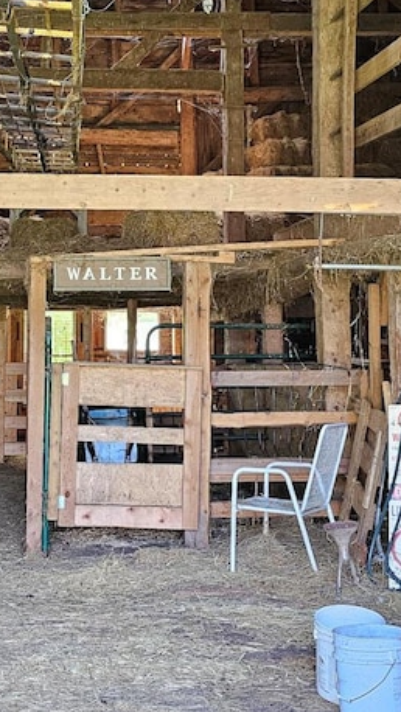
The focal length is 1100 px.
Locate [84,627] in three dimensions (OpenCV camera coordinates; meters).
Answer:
(-0.65, 1.48, 6.21)

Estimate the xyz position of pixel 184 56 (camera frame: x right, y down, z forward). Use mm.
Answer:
(-213, -4072, 14739)

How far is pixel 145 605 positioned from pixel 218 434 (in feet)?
15.9

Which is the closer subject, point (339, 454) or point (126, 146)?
point (339, 454)

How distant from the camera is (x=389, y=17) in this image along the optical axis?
1094cm

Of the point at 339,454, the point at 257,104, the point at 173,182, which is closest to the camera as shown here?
the point at 173,182

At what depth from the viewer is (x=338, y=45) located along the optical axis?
8.32 m

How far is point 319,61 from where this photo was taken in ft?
27.7

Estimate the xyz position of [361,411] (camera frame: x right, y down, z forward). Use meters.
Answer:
(1.12, 0.37, 8.03)

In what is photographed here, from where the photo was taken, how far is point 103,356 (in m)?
17.7

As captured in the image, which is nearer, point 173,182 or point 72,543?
point 173,182

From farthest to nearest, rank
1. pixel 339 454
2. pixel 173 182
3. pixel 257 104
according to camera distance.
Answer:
pixel 257 104 > pixel 339 454 > pixel 173 182

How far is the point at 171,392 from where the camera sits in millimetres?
7951

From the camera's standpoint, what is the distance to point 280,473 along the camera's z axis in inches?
296

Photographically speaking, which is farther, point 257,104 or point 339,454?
point 257,104

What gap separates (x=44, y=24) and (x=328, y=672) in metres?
4.23

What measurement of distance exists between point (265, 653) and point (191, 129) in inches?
430

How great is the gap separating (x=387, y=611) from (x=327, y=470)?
1023 millimetres

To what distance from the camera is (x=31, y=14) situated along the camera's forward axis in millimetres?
7076

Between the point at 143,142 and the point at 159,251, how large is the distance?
7.88 metres

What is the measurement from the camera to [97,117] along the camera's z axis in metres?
15.7

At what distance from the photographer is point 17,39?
19.9 feet

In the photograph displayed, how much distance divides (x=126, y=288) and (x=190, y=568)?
2.11m
